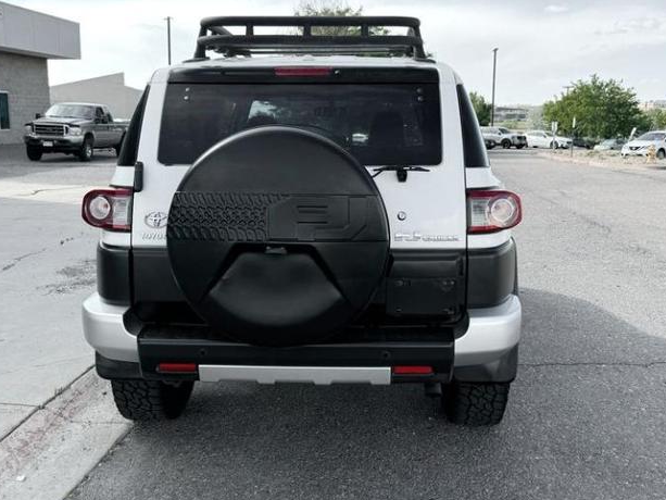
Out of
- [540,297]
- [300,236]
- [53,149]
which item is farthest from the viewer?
[53,149]

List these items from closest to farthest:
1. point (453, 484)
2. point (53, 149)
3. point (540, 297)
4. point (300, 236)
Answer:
point (300, 236)
point (453, 484)
point (540, 297)
point (53, 149)

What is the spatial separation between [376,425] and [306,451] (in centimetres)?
47

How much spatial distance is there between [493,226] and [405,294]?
484mm

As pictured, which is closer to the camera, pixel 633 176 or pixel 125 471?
pixel 125 471

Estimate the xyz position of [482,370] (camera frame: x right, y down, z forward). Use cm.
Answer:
(64, 51, 300)

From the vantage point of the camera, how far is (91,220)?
312 centimetres

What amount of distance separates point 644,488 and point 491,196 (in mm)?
1489

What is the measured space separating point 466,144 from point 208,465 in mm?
1926

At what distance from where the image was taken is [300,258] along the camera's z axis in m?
2.71

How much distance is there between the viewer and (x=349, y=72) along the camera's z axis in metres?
3.13

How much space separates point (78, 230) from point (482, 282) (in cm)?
766

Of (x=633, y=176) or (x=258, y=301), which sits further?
(x=633, y=176)

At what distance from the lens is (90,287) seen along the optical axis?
6397 mm

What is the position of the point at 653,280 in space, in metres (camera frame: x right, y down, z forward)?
(3.32, 0.32, 7.24)

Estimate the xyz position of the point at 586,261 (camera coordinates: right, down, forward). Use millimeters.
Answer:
(2991, 130, 8245)

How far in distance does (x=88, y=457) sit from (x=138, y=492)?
0.45 m

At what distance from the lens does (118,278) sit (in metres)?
3.03

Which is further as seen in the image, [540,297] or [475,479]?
[540,297]

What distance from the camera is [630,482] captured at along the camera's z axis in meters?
3.22

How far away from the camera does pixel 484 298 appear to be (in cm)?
299

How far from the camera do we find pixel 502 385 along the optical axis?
3369 millimetres

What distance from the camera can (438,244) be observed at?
2.94m
